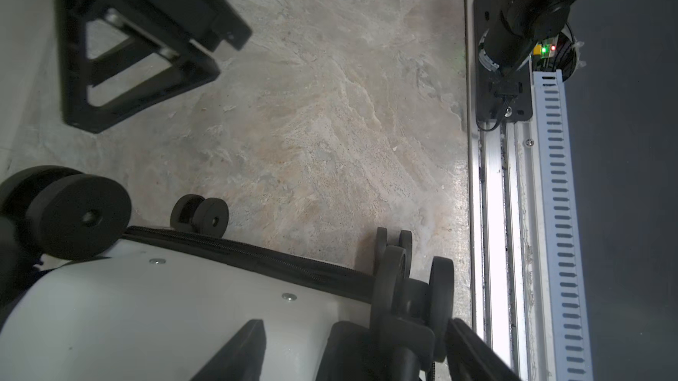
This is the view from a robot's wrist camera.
the wheel at (77, 215) distance from fingertips	0.22 m.
